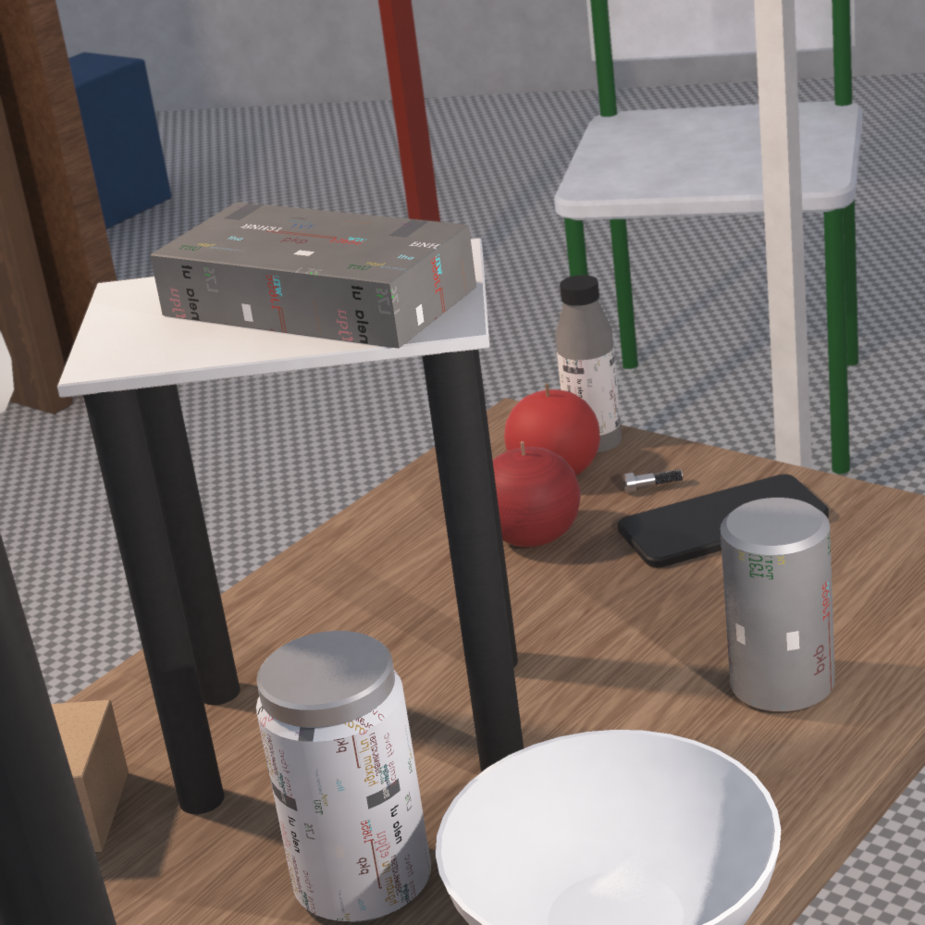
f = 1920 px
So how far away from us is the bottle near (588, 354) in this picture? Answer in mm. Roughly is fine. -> Its depth is about 1492 mm.
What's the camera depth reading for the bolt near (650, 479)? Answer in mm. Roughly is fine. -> Roughly 1462 mm from the viewpoint.
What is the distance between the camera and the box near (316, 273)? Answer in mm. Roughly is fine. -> 1035 mm.
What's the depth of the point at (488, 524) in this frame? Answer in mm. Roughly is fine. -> 1092 mm, roughly.
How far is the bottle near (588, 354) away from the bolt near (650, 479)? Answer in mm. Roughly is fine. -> It comes to 111 mm.
